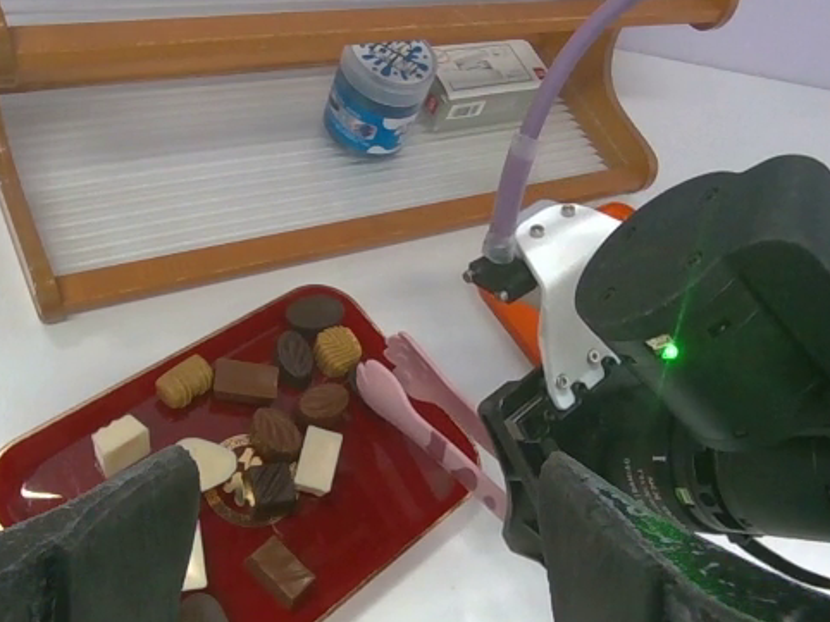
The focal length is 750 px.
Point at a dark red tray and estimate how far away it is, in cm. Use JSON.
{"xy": [350, 529], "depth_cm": 42.4}
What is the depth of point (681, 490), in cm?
25.8
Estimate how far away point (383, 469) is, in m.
0.45
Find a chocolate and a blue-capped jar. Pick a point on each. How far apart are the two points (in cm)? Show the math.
Chocolate: at (272, 564), depth ~ 38.9 cm
Blue-capped jar: at (384, 69), depth ~ 48.9 cm
Gap in the image plane ~ 30.6 cm
Depth gap = 48.9 - 38.9 = 10.0 cm
Total distance = sqrt(gap in the image plane**2 + depth gap**2) = sqrt(30.6**2 + 10.0**2) = 32.2 cm
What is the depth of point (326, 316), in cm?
46.9
